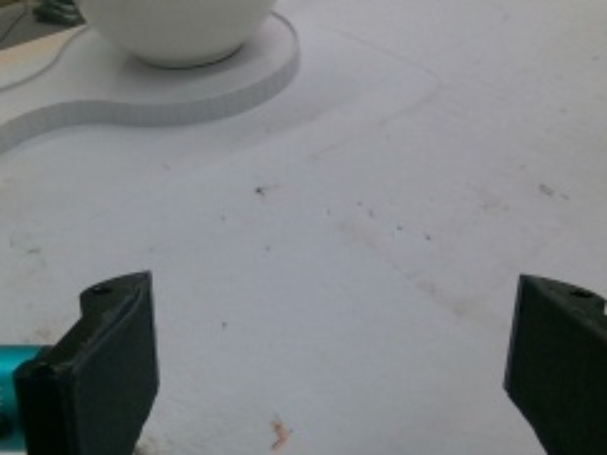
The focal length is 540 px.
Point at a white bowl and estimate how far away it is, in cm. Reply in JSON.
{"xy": [181, 26], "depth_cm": 31.0}
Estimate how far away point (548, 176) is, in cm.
28.3
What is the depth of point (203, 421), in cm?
19.4
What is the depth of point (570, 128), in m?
0.312
